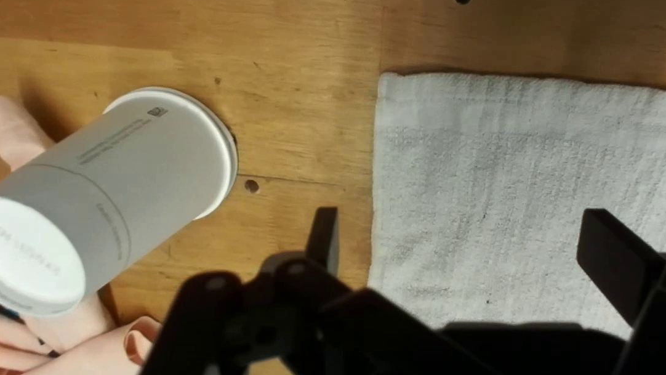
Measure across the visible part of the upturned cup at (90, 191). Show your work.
Actual size ≈ 7.0 cm
Endpoints: (57, 144), (138, 260)
Size in the image = √((138 - 57)² + (260 - 144)²) = 141 px
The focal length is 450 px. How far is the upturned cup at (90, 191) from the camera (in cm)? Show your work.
Distance from the camera = focal length · actual size / size in the image = 450 · 7.0 / 141 = 22.3 cm
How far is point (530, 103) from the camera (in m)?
0.249
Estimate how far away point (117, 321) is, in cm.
37.2
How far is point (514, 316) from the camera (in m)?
0.305
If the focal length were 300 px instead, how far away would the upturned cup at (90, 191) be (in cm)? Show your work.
Distance from the camera = focal length · actual size / size in the image = 300 · 7.0 / 141 = 14.9 cm
